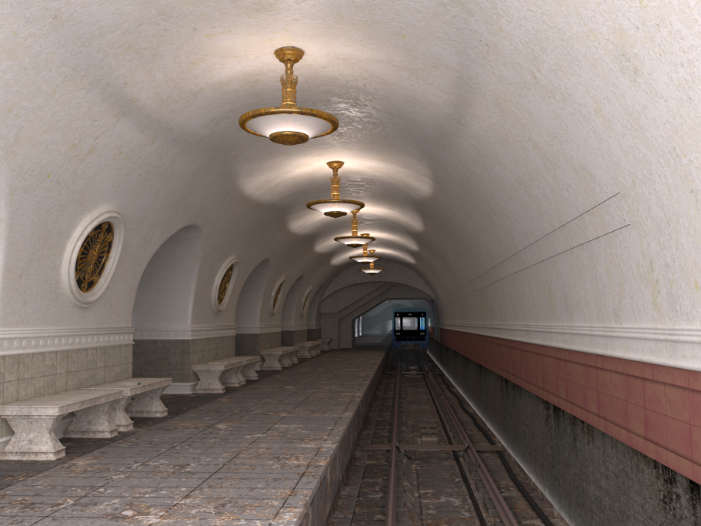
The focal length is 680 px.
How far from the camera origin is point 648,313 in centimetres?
482

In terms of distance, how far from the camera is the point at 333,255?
24.5 meters

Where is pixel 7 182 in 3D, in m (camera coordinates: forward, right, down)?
(6.11, -3.06, -0.71)

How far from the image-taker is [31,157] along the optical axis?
6244mm

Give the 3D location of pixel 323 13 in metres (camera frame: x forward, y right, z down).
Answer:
(6.04, -0.24, -2.20)

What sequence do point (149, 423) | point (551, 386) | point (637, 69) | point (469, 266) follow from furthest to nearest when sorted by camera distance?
point (469, 266), point (149, 423), point (551, 386), point (637, 69)

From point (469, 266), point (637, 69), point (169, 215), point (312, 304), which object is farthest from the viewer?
point (312, 304)

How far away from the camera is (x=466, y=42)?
5517mm

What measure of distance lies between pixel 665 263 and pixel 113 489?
4.32 meters

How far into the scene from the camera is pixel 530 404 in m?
9.92

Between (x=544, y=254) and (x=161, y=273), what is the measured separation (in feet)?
23.9

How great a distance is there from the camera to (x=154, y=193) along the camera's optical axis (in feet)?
29.4

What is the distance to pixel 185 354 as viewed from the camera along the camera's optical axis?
12366mm

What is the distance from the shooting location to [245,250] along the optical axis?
48.2 ft

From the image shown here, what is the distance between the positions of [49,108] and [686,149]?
507 cm

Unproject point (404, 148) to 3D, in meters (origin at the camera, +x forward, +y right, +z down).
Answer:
(9.92, 0.78, -1.67)

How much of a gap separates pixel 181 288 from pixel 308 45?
22.2 feet

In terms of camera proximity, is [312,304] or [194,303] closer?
[194,303]

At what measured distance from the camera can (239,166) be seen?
10.4 m

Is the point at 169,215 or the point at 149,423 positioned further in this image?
the point at 169,215

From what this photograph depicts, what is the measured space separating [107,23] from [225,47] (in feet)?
4.46

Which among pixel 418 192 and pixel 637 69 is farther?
pixel 418 192

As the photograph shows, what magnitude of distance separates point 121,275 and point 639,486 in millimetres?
6753
